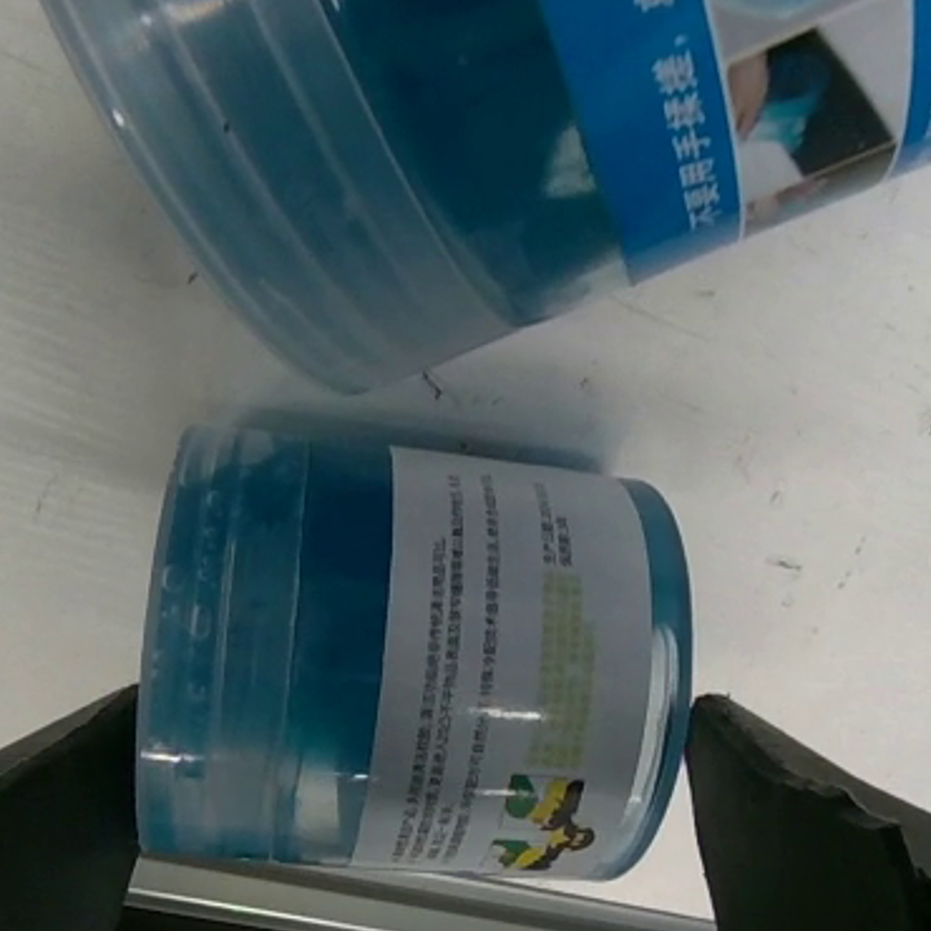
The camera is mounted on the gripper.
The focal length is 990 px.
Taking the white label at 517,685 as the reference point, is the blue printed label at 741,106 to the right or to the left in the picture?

right

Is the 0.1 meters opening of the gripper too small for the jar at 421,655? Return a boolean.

false

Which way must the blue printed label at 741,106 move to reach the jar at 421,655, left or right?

left

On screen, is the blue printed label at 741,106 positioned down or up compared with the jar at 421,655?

up

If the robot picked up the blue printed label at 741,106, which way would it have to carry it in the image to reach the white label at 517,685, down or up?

down

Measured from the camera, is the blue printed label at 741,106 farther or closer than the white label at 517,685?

closer

